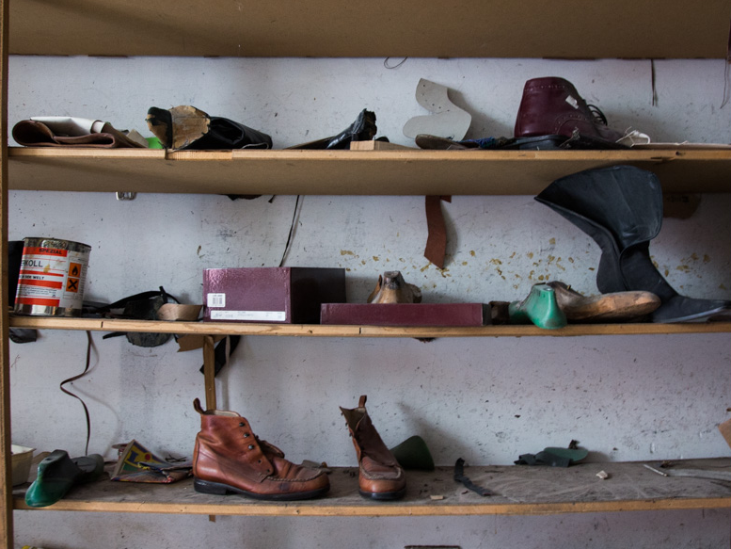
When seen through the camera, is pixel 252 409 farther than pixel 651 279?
Yes

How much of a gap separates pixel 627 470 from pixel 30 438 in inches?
76.3

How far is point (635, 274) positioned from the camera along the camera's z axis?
1.46 metres

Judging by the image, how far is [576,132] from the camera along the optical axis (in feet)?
4.65

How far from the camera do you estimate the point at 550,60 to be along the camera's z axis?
1.86 m

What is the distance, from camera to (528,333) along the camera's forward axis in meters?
1.34

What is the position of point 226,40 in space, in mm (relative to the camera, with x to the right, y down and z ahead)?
(-436, -729, 1720)

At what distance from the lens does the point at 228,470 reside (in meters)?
1.44

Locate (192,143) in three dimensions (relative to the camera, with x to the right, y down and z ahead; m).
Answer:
(-0.45, -0.34, 1.41)

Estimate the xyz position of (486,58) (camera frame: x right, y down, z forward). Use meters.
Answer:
(0.41, -0.73, 1.86)

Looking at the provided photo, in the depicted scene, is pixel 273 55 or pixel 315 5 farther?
pixel 273 55

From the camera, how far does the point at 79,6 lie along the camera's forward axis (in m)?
1.49

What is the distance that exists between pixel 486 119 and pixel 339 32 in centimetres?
57

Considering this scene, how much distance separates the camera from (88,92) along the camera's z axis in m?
1.84

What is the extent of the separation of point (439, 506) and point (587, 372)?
30.1 inches

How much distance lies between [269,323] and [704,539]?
1.64 meters

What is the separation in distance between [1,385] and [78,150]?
2.02 feet

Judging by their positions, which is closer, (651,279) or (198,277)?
(651,279)

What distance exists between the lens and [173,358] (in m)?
1.83

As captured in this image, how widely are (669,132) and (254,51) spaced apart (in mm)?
1414

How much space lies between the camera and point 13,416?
5.91 ft
